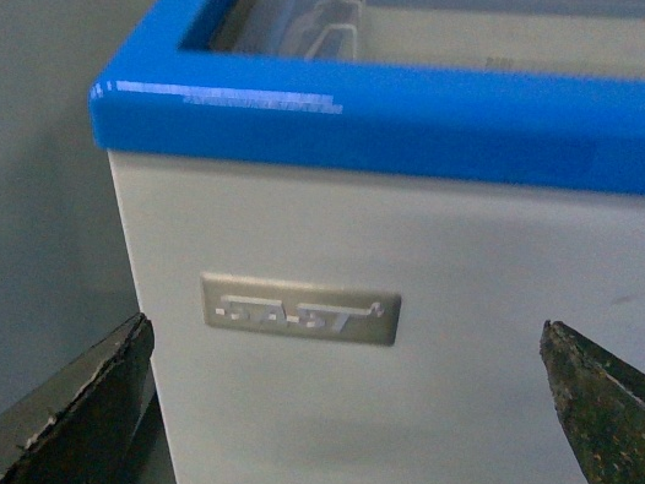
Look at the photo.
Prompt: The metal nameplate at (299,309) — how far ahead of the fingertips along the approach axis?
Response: about 7.7 cm

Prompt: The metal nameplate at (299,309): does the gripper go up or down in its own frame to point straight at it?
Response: down

